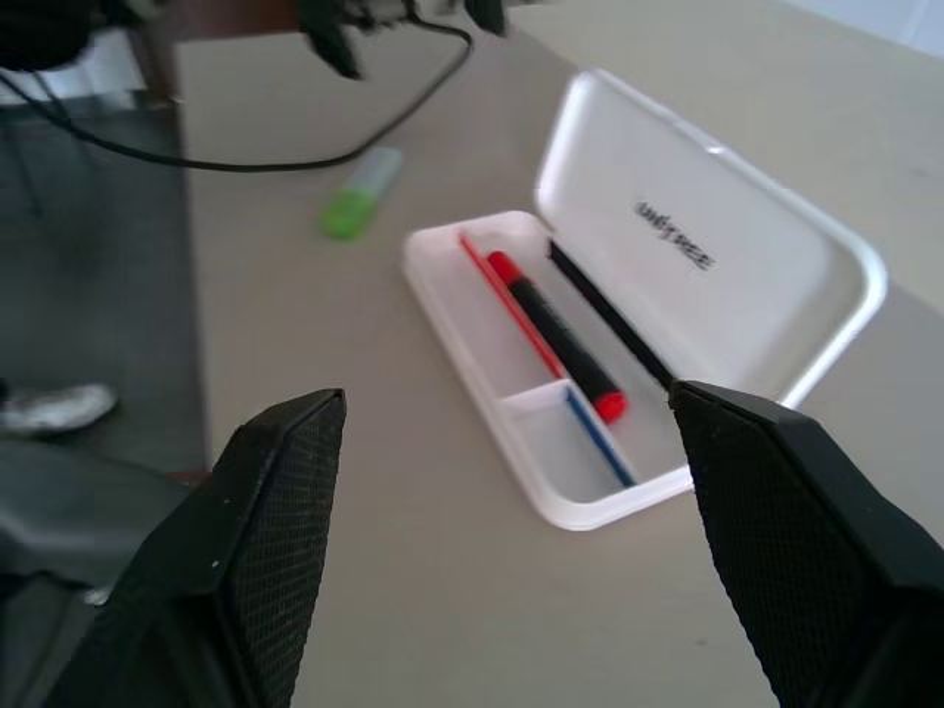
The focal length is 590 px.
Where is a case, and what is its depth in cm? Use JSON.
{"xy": [745, 288], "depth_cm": 23.5}
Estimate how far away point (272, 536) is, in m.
0.067
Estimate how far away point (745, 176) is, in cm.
22.6
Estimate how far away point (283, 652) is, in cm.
6.9
